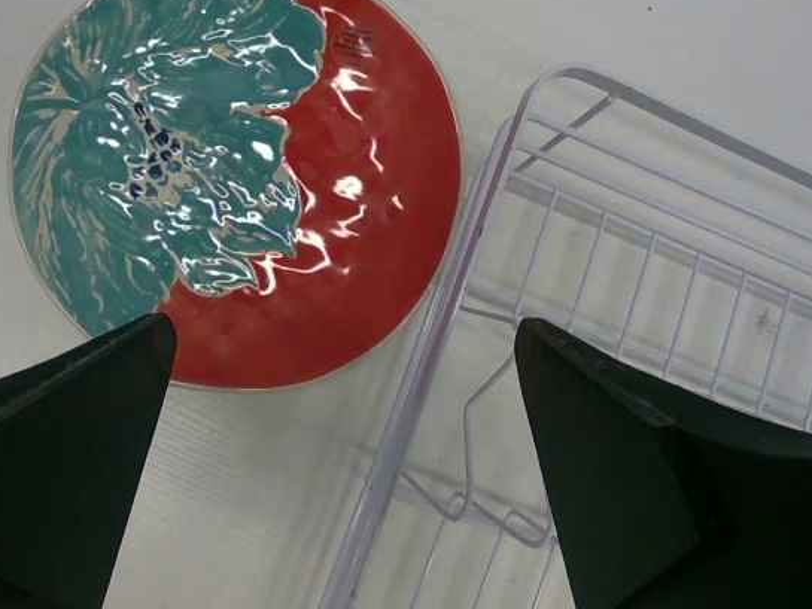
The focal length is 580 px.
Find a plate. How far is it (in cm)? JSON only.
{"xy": [239, 163], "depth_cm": 29.2}
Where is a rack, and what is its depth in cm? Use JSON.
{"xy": [645, 230], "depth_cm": 33.2}
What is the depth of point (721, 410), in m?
0.087
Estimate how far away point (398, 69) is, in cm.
29.2
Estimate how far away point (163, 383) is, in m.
0.145
